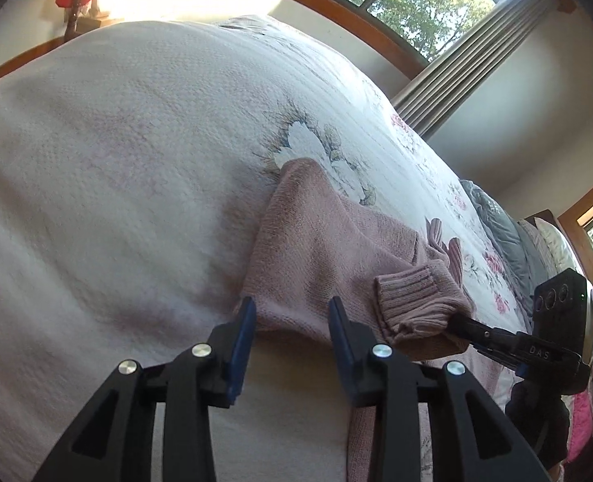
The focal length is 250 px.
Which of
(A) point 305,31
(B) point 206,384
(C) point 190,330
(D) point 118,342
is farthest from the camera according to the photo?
(A) point 305,31

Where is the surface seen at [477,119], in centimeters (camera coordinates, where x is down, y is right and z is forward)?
(-87.2, 129.0, 129.3)

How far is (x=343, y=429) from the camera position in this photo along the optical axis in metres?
0.146

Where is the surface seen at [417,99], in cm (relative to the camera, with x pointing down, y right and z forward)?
(-91.4, 78.8, 130.7)

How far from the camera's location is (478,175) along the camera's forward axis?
1.631 metres

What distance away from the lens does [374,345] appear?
0.269 feet

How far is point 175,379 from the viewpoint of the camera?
6.0 cm

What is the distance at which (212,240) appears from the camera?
0.504 feet

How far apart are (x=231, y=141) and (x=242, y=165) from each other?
0.026 metres

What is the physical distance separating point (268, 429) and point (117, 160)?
19.5 centimetres

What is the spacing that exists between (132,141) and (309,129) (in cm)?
20.7

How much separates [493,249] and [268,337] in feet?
3.578

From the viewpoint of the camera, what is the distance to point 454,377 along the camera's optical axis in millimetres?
60

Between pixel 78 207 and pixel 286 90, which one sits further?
pixel 286 90

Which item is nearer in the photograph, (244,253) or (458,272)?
(244,253)

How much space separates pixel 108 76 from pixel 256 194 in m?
0.190

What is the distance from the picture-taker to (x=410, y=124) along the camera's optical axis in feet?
4.722

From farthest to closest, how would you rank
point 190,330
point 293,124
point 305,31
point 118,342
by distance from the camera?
point 305,31, point 293,124, point 190,330, point 118,342

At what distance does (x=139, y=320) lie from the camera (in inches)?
4.17

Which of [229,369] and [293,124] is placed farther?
[293,124]

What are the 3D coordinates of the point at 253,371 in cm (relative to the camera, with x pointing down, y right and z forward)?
(7.6, -2.5, 13.2)

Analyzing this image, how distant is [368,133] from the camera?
449 millimetres

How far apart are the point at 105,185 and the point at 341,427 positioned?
230 millimetres
